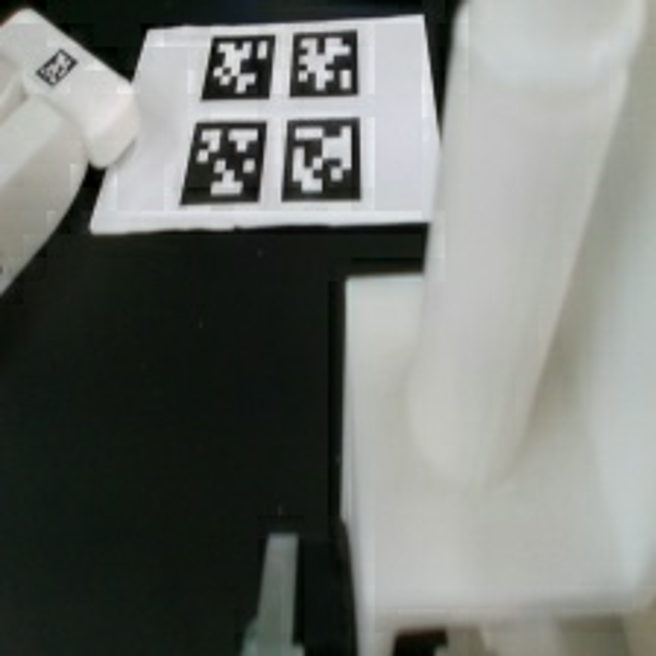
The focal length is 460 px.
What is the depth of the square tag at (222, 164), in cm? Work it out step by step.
Physical span ≈ 4.6 cm
Endpoints: (188, 164), (262, 164)
Apparent span = 262 - 188 = 74 px
Depth = focal length * physical span / apparent span = 460 * 4.6 / 74 = 28.6 cm
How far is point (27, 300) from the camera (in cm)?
25.0
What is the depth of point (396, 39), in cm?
33.3
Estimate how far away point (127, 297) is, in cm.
24.8
